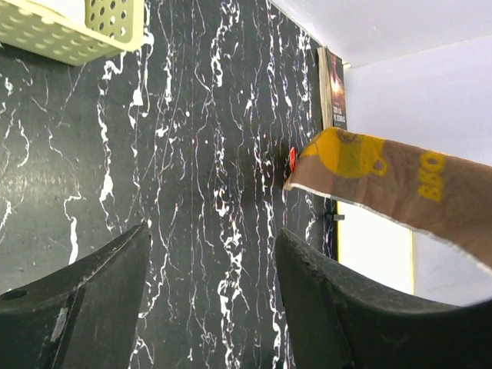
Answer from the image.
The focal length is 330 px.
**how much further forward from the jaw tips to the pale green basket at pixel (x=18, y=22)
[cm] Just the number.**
15.9

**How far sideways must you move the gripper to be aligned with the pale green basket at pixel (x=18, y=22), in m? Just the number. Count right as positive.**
-0.140

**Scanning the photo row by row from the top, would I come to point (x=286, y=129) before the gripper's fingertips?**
yes

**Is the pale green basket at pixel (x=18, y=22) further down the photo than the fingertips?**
no

